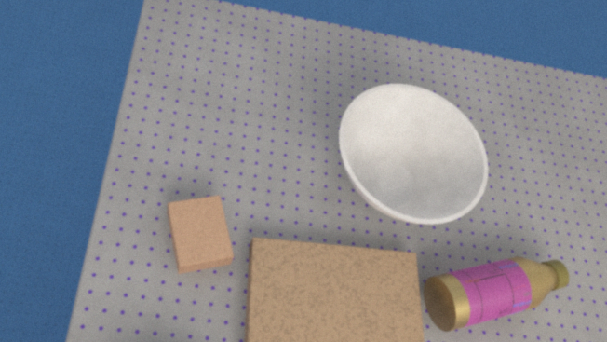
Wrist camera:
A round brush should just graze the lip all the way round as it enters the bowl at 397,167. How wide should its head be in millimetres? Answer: Roughly 146 mm
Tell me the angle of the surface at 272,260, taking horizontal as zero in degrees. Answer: Roughly 0°
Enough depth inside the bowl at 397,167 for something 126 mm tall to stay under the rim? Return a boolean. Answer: False
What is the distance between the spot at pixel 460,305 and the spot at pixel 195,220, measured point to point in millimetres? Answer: Roughly 253 mm
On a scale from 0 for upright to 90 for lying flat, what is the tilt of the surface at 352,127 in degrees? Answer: Roughly 28°
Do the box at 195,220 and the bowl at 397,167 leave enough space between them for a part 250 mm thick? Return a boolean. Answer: False
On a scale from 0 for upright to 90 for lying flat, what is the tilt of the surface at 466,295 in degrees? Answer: Roughly 86°
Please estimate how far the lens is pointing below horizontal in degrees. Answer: Roughly 59°
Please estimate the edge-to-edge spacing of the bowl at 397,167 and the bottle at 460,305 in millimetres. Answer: Roughly 51 mm
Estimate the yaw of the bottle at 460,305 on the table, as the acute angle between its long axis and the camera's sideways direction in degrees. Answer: Roughly 16°
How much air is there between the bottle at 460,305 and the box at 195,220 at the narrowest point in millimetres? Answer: Roughly 190 mm
